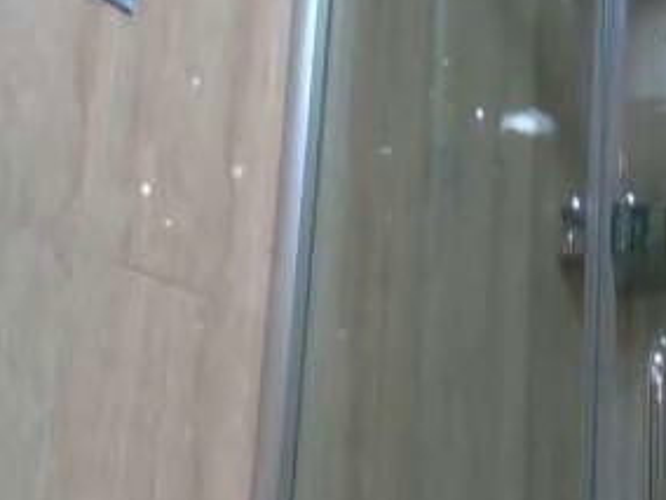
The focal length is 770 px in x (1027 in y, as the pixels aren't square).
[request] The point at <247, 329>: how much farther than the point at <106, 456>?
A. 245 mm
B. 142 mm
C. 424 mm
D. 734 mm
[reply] B
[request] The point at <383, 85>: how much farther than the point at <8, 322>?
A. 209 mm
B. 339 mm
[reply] A
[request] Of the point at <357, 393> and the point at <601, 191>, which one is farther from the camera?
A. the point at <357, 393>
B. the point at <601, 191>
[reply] A
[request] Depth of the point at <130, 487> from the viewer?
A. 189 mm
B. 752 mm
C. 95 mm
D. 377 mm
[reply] B
